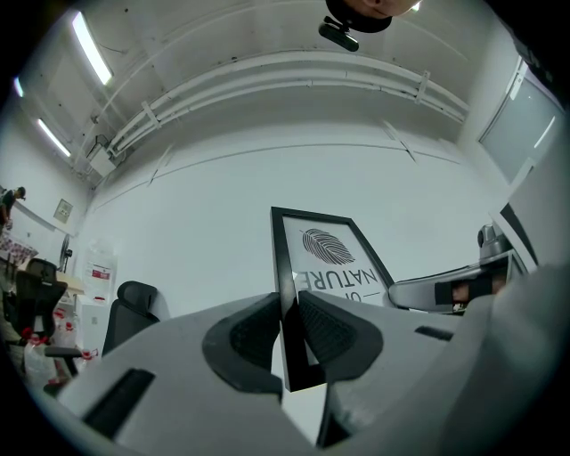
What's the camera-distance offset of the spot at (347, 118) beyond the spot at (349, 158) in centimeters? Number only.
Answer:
31.5
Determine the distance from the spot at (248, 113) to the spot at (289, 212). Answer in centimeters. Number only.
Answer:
194.8
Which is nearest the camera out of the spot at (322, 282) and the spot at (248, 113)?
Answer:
spot at (322, 282)
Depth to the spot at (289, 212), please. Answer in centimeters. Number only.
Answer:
19.1
